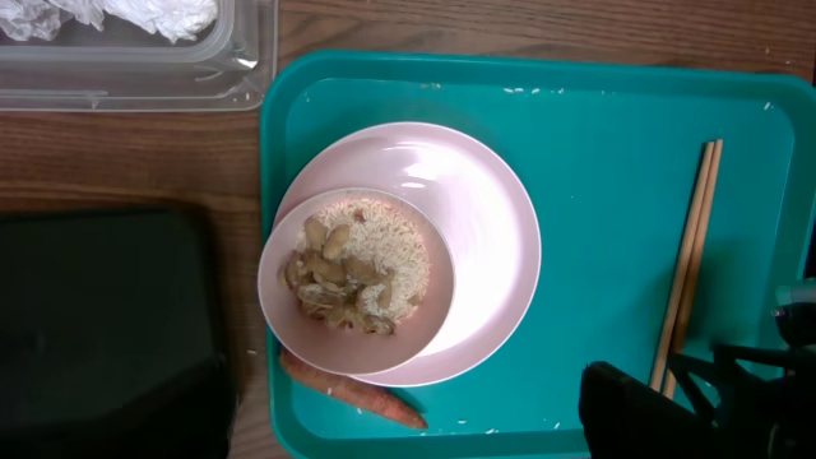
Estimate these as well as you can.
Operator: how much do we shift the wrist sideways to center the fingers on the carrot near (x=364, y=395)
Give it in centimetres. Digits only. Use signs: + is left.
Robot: +3.3
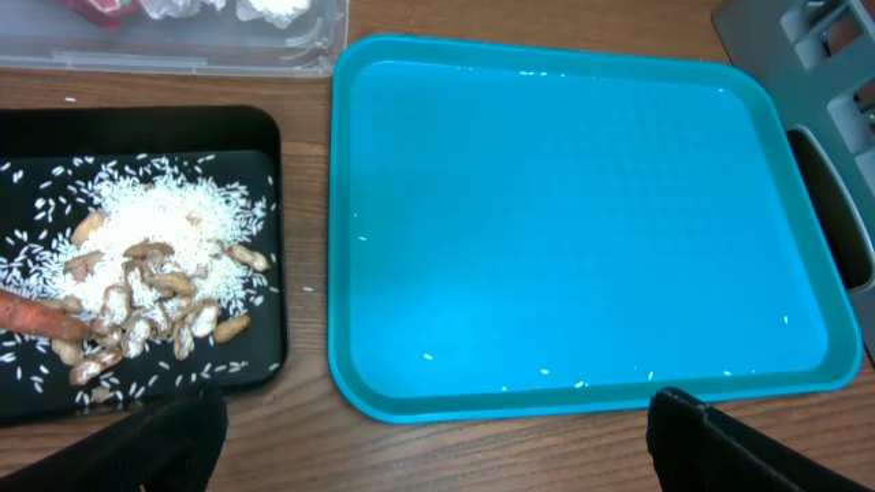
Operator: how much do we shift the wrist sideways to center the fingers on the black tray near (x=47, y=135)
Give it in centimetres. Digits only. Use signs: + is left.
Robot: +25.4
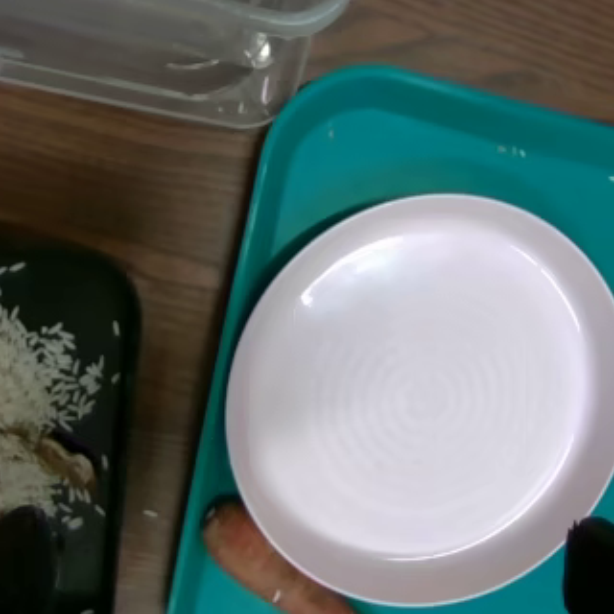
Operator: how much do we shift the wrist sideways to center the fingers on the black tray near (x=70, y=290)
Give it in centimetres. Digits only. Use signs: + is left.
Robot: +10.1
